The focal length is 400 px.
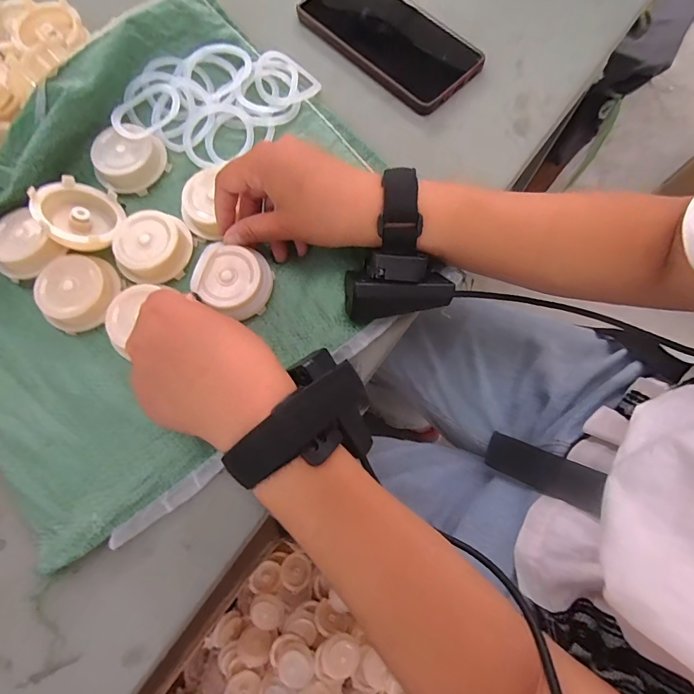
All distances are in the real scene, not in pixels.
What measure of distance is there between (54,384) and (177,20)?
31.7 cm

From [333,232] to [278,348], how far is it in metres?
0.090

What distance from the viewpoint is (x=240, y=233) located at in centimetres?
28.9

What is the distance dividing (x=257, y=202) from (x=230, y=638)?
0.755 m

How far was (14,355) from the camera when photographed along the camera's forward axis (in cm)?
29.4

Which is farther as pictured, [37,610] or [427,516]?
[427,516]

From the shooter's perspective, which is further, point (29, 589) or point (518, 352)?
point (518, 352)

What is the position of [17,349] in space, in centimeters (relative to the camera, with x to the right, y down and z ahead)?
(-24.2, 0.2, 29.6)

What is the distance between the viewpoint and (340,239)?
0.264 meters

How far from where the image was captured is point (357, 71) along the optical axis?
0.357 m

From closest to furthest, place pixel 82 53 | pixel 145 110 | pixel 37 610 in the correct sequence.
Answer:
pixel 37 610 → pixel 82 53 → pixel 145 110

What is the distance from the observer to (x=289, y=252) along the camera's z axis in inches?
12.13

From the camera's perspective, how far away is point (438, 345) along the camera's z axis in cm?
45.3

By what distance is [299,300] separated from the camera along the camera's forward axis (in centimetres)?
30.0

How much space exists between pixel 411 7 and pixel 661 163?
42.36 inches

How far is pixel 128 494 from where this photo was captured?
0.853 feet

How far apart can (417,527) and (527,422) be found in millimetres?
215

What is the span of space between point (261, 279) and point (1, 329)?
0.643 feet

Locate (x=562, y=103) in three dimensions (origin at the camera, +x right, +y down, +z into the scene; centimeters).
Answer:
(17.7, -20.1, 33.2)

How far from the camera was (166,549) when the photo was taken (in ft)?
0.857

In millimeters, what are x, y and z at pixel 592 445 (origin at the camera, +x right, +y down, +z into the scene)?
(191, 77, 314)

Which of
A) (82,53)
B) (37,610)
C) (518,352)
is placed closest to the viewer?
(37,610)

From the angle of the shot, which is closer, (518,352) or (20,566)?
(20,566)
